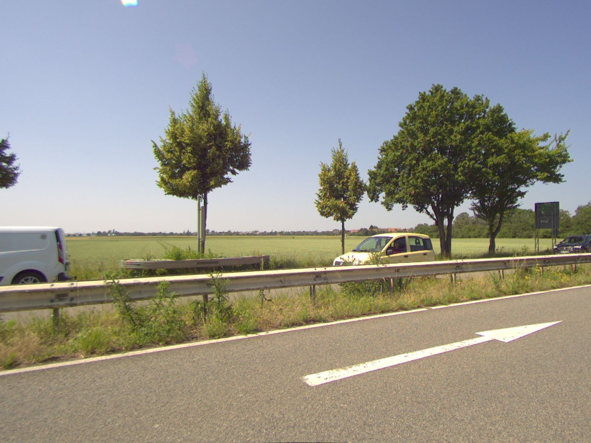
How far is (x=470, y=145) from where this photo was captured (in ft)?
85.7

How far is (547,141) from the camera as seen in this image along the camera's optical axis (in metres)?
28.8

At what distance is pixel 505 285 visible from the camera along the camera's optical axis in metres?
8.34

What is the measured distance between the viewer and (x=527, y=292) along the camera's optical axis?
26.2ft

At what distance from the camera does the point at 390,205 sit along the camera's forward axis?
96.0 feet

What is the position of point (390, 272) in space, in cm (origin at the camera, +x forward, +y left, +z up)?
(760, -200, -104)

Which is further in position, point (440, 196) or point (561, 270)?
point (440, 196)

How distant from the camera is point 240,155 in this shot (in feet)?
70.2

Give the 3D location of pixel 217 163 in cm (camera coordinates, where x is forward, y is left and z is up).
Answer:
(1972, 417, 299)

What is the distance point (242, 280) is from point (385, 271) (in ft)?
10.4

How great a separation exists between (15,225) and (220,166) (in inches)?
469

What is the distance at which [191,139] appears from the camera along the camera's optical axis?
19.3 m

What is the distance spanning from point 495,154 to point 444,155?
3615mm

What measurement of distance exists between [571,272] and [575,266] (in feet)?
6.05

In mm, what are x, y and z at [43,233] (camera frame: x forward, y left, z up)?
(9756, 6607, -294)

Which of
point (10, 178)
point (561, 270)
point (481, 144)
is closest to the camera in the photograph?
point (561, 270)

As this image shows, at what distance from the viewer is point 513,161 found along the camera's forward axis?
1066 inches

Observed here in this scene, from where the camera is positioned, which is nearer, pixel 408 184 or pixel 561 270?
pixel 561 270

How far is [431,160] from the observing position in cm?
2594

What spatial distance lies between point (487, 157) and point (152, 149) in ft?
72.9

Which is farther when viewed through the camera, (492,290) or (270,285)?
(492,290)

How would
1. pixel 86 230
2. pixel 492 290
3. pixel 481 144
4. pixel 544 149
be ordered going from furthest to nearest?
pixel 544 149, pixel 481 144, pixel 86 230, pixel 492 290

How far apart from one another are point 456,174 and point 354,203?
1092 centimetres
